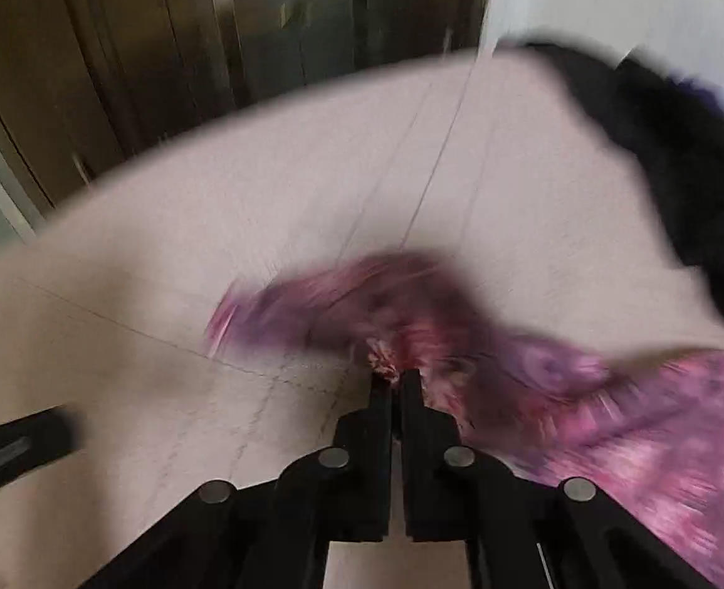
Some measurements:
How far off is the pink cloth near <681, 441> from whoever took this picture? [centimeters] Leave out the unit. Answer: 16.4
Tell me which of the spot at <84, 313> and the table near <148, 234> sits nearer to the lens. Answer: spot at <84, 313>
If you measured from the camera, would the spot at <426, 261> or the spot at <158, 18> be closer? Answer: spot at <426, 261>
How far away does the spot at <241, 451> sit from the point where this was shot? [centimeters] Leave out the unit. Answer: 18.2
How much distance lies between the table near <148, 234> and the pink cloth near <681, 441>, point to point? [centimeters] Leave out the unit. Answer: 40.0
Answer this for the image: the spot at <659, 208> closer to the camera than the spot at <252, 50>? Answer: yes
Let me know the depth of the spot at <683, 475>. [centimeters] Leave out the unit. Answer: 15.3
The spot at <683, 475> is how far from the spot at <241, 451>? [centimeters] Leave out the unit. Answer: 25.6
